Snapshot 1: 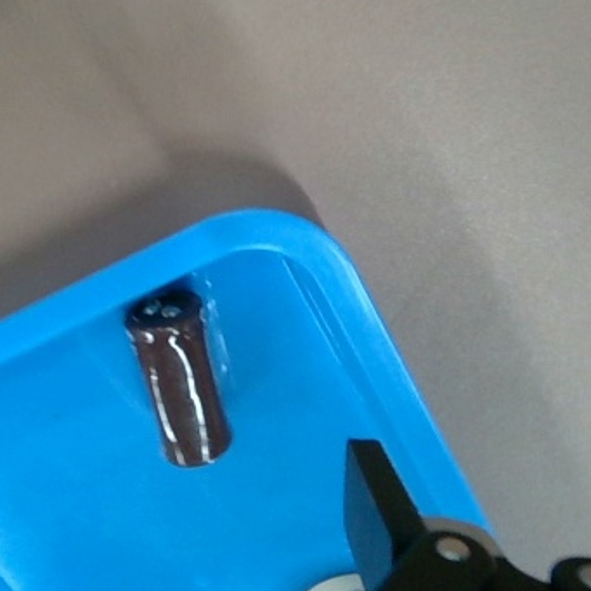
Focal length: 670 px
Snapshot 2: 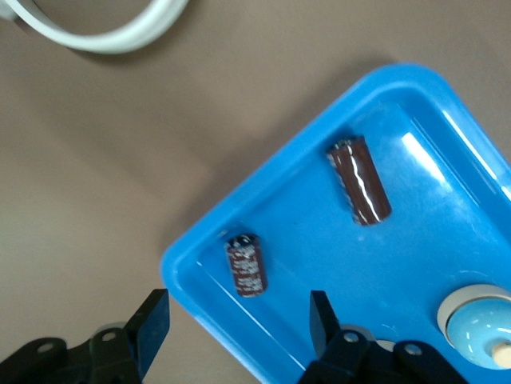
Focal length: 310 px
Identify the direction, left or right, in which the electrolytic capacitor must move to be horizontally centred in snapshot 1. right
